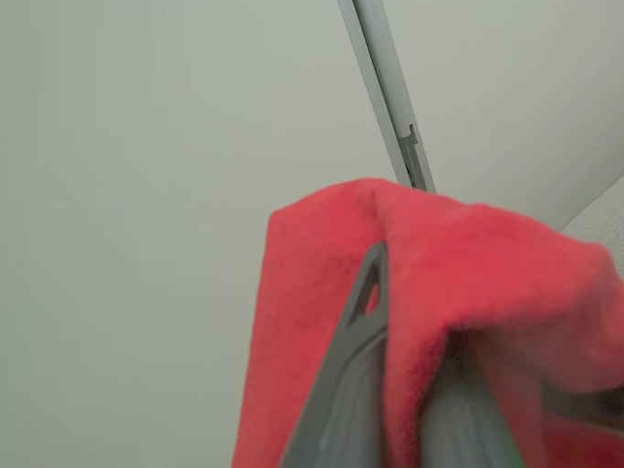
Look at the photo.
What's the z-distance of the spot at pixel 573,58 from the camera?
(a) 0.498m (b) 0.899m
b
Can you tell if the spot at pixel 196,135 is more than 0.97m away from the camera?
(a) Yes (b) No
b
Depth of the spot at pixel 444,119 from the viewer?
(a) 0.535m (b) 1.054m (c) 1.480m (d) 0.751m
d
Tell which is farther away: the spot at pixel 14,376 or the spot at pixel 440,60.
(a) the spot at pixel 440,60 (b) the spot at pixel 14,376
a
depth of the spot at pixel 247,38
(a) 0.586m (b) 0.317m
a
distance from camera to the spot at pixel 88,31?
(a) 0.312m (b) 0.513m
b
